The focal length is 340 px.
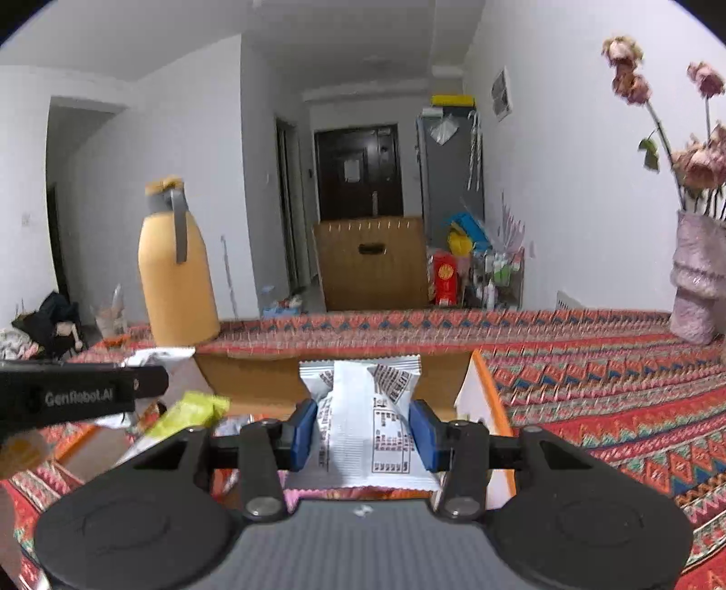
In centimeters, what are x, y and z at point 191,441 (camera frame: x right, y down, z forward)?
(-4.6, 3.0, 7.8)

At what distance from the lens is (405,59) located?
9.608 ft

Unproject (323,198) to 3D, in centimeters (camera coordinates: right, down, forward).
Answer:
(-58.8, -186.3, 459.8)

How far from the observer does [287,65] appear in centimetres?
293.3

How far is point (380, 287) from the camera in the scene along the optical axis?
116.8 centimetres

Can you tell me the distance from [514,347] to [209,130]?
2943mm

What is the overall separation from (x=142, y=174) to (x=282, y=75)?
1.924 m

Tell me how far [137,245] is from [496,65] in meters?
3.469

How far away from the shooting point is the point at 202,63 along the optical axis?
205.5cm

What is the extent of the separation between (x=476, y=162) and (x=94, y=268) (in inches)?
161.28

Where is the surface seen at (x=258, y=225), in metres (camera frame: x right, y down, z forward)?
(-0.931, -0.905, 2.798)

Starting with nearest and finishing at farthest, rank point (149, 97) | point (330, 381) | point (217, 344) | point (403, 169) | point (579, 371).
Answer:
point (330, 381) < point (579, 371) < point (217, 344) < point (149, 97) < point (403, 169)

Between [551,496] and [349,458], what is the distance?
0.078 metres

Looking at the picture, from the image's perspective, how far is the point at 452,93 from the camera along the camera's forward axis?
2.932 m

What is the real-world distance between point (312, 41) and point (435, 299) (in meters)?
2.877

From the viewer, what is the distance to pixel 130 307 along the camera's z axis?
117.70 inches

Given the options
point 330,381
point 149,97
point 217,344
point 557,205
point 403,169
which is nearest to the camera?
point 330,381

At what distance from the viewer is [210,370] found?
37.3 centimetres

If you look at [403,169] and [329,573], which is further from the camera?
[403,169]

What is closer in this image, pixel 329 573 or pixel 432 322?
pixel 329 573

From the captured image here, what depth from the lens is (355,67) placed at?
3186mm

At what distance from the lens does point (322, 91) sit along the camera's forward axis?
3703 mm
